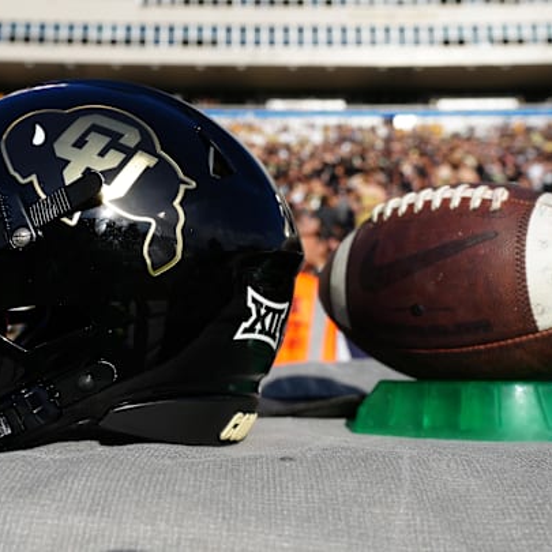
The actual distance between the nike swoosh on football at pixel (x=415, y=261) and pixel (x=500, y=254) is close to 62mm.
The z-distance from the camera to pixel (x=130, y=344) is 554mm.
The segment joining the cu logo at pixel (x=117, y=166) and the football at pixel (x=485, y=284) has a length of 287mm.
Looking through the camera, the football lace at pixel (x=439, y=199) is about 707mm away.
The camera's distance to the cu logo at pixel (x=117, y=166) comes out to 561mm.
The estimated distance from the football lace at pixel (x=439, y=199) to the football helmet at pixel (x=59, y=281) is 317mm.
Measured in 3D, the distance from pixel (x=130, y=344) to pixel (x=274, y=235) is 126mm.
Of the two, the football helmet at pixel (x=59, y=281) and the football at pixel (x=485, y=284), the one nearest the camera is the football helmet.
